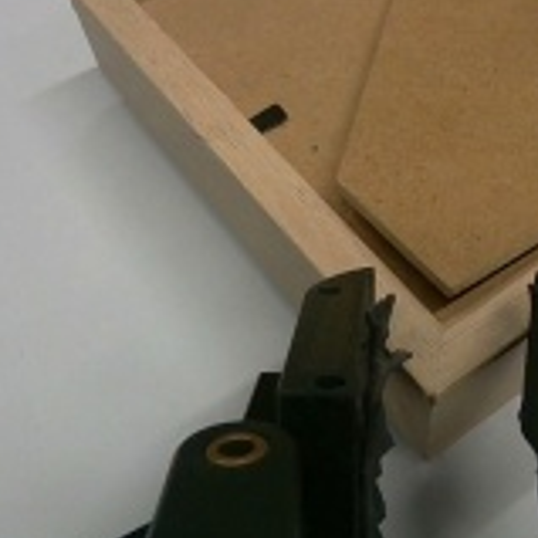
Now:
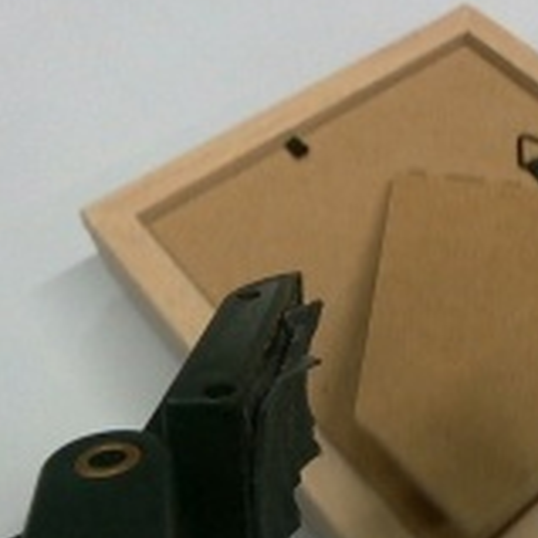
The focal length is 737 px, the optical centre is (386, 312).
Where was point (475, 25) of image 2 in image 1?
out of view
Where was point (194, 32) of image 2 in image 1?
out of view
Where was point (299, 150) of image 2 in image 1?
out of view
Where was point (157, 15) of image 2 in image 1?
out of view
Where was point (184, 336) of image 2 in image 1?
[166, 92]
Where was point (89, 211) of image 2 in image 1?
out of view
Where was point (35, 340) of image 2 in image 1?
[23, 142]
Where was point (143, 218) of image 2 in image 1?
out of view
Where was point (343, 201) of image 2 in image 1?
out of view
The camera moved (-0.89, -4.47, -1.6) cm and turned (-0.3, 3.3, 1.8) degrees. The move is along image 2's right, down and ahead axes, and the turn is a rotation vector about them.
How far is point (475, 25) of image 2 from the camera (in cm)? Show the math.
In image 1: out of view, so can't triangulate
Depth ≈ 20.1 cm
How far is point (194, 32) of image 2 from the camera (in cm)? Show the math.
In image 1: out of view, so can't triangulate
Depth ≈ 24.4 cm
